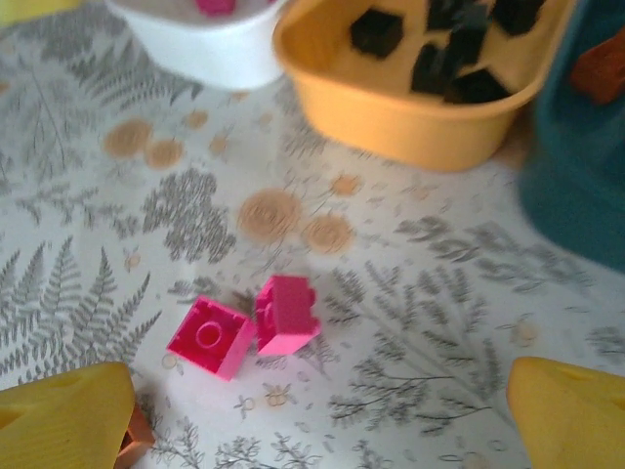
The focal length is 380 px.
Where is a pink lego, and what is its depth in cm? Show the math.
Pixel: (213, 337)
Edge pixels: (183, 321), (245, 353)
Size in the image = √((245 - 183)² + (353 - 321)²) = 70 px
True size ≈ 3.6 cm
Distance = focal length × true size / size in the image = 380 × 3.6 / 70 = 19.5 cm
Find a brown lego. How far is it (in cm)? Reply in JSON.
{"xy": [598, 75], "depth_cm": 24.1}
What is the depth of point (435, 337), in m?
0.198
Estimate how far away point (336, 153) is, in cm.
26.9
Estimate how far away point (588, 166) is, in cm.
23.2
